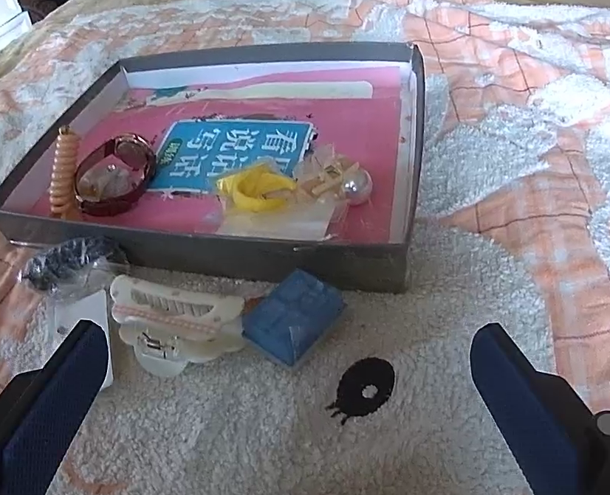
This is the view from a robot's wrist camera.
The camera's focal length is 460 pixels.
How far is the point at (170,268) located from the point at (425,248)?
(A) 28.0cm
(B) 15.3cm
B
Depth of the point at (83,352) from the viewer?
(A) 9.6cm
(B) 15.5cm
A
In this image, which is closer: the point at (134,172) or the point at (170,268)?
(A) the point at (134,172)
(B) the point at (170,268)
B
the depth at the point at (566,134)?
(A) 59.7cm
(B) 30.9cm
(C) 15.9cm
B
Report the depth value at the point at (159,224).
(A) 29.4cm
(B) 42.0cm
A
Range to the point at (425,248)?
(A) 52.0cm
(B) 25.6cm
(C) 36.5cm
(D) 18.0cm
B
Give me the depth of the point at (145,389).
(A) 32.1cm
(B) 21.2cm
B
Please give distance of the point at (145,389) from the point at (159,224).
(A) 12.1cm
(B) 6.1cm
A
